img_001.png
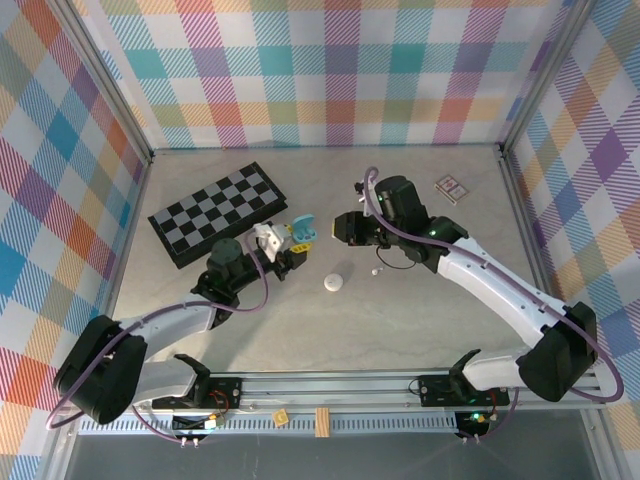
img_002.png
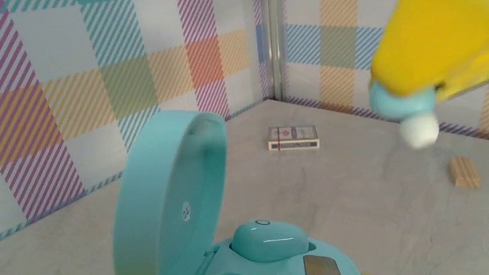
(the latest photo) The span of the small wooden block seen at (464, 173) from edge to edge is 3.8cm.
